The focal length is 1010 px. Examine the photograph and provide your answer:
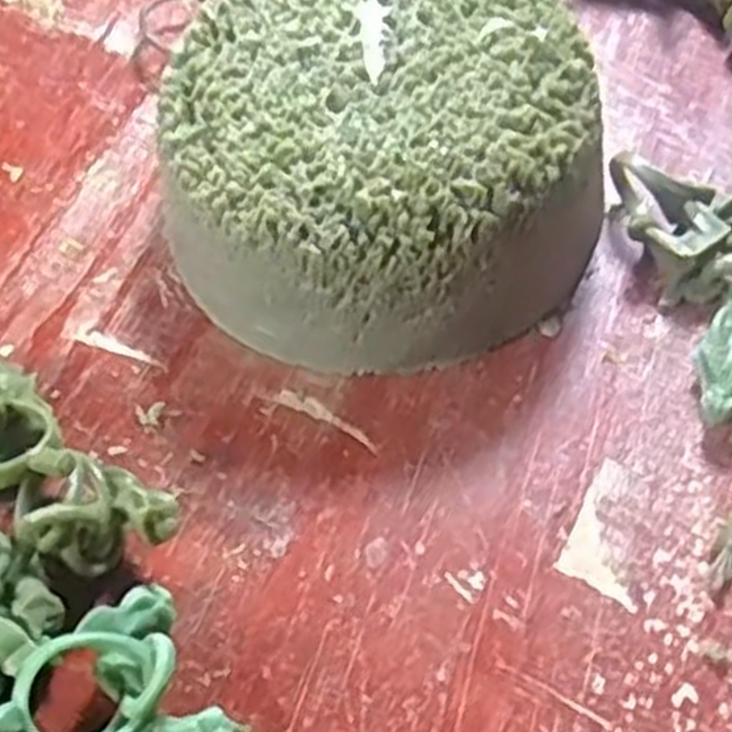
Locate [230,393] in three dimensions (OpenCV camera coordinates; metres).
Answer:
(-0.032, 0.007, 0.242)

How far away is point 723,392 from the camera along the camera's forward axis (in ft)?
0.73

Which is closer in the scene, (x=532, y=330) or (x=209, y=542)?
(x=209, y=542)

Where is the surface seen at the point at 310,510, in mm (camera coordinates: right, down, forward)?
(-12, 32, 225)

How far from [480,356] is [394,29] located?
0.261 ft

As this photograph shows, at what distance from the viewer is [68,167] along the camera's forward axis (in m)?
0.28

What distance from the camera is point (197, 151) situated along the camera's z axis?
0.23 meters

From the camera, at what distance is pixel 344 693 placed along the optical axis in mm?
204

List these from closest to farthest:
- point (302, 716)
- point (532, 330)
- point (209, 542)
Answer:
point (302, 716) → point (209, 542) → point (532, 330)

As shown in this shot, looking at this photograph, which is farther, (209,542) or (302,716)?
(209,542)

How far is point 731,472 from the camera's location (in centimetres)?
22.4

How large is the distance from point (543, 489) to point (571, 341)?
0.132ft

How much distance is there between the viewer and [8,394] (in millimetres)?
226

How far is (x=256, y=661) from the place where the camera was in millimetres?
209

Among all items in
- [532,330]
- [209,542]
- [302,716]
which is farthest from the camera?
[532,330]

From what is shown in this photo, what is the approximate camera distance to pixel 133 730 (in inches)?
7.40

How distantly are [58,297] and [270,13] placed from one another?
0.291 ft

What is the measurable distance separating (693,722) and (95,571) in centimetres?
12.6

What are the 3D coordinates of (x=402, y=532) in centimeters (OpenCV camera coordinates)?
(0.8, 3.7, 22.1)

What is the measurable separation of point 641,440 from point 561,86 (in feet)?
0.27

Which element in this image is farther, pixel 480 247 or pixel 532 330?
pixel 532 330

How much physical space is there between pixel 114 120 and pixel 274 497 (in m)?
0.13

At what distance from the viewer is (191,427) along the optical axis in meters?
0.24
